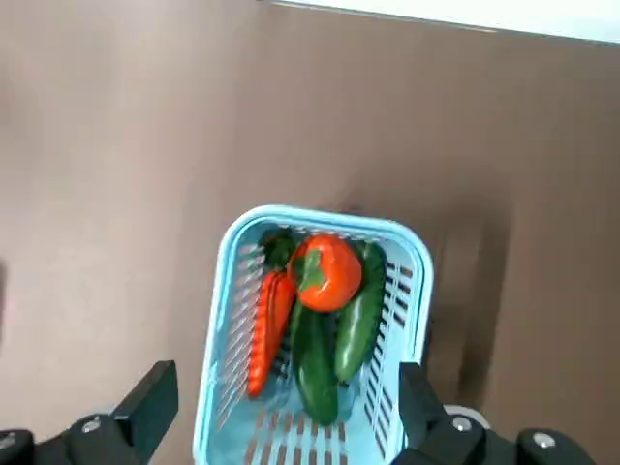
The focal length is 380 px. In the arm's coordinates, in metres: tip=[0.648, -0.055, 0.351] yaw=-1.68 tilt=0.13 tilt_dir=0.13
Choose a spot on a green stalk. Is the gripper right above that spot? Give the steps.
Green stalk: pixel (310, 270)
Where the gripper would land: (312, 285)
Gap right in the image ≈ -0.002 m
Gap up in the image ≈ 0.017 m
Image right, in the arm's axes = (cos(yaw), sin(yaw)) = (cos(-1.68), sin(-1.68)) = (-0.109, -0.994)
Image up, in the arm's axes = (-sin(yaw), cos(yaw)) = (0.994, -0.109)
Move = gap right × image right + gap up × image up = -0.002 × (-0.109, -0.994) + 0.017 × (0.994, -0.109) = (0.017, 0.000) m
Goal = tip + move = (0.648, -0.055) + (0.017, 0.000) = (0.665, -0.055) m
Distance to move = √(0.017² + 0.000²) = 0.017 m
Lined up (within 0.02 m)? 0.017 < 0.02, so yes
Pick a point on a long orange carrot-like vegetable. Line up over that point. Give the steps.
Long orange carrot-like vegetable: pixel (266, 329)
Where the gripper would land: (312, 285)
Gap right in the image ≈ -0.058 m
Gap up in the image ≈ -0.060 m
Image right, in the arm's axes = (cos(yaw), sin(yaw)) = (cos(-1.68), sin(-1.68)) = (-0.109, -0.994)
Image up, in the arm's axes = (-sin(yaw), cos(yaw)) = (0.994, -0.109)
Move = gap right × image right + gap up × image up = -0.058 × (-0.109, -0.994) + (-0.060) × (0.994, -0.109) = (-0.053, 0.064) m
Goal = tip + move = (0.648, -0.055) + (-0.053, 0.064) = (0.595, 0.009) m
Distance to move = √((-0.053)² + 0.064²) = 0.083 m
Lined up already (within 0.02 m)? 0.083 ≥ 0.02, so no
